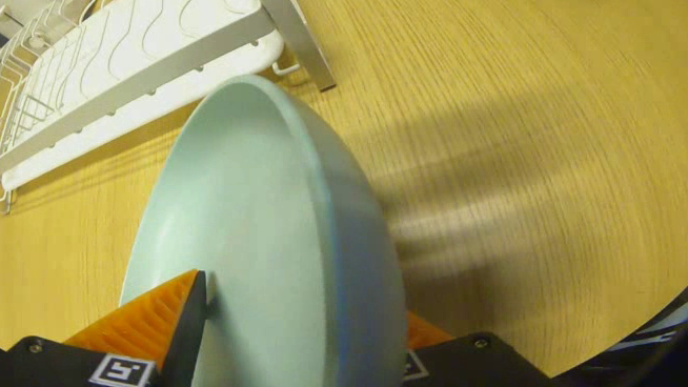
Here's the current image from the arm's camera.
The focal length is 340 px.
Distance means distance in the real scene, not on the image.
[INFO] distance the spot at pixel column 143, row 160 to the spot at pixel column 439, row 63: 9.1 in
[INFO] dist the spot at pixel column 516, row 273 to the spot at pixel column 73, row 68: 18.7 in
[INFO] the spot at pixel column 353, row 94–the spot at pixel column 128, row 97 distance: 5.3 in
